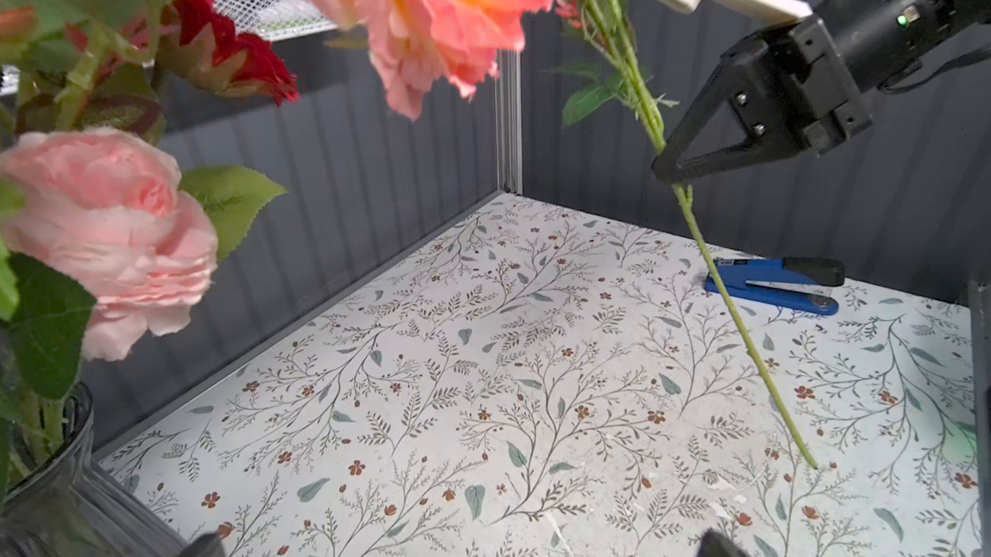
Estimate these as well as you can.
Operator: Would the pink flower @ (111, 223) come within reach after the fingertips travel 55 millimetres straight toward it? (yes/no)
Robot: no
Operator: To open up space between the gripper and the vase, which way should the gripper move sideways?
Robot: right
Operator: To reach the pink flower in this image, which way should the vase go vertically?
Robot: up
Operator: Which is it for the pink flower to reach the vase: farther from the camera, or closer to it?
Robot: farther
